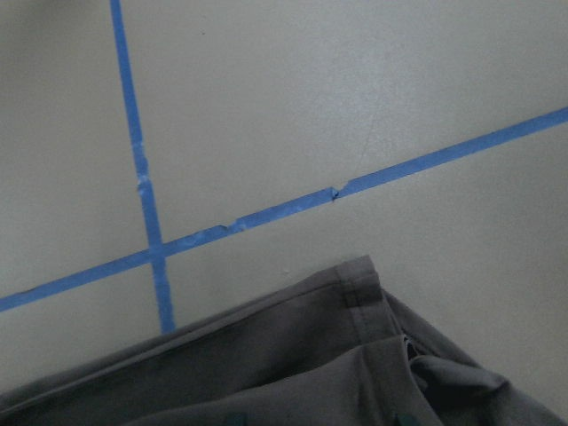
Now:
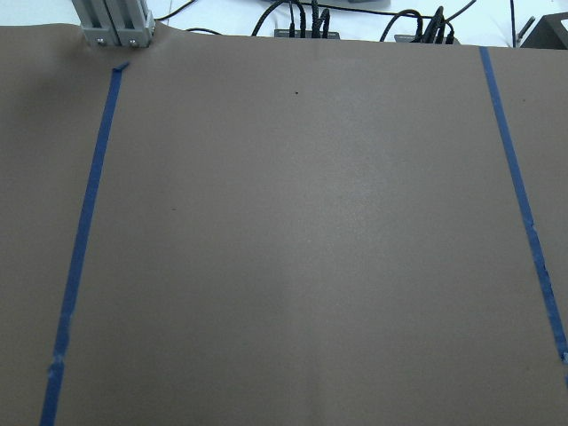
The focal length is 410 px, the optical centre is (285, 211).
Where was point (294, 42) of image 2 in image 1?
out of view
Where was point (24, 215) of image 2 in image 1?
[69, 88]
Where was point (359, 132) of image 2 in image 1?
out of view
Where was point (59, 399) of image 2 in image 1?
[157, 208]
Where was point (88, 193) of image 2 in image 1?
[120, 53]
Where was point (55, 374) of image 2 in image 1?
[145, 190]
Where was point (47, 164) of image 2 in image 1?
[75, 46]
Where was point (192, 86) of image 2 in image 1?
out of view
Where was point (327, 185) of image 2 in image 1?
out of view
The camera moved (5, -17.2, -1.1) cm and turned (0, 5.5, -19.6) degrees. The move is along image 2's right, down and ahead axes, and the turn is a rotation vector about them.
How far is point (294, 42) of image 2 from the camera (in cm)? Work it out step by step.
Match in image 1: out of view, so can't triangulate
Estimated depth ≈ 45.7 cm
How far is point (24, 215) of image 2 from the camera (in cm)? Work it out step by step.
Match in image 1: (69, 88)
Lens distortion: small
With the camera's turn undone = (69, 88) rotated by (0, -5.5, 19.6) degrees = (75, 6)
Disparity in y = 6 - 215 = -209 px
Pixels from centre = 6 - 211 = -205 px
Depth = (focal length * move down - pixels from centre * move ahead) / disparity = (410 * (-17.2) - (-205) * (-1.1)) / (-209) = (-7052 - 225.5) / (-209) = -7277.5 / (-209) = 34.8 cm
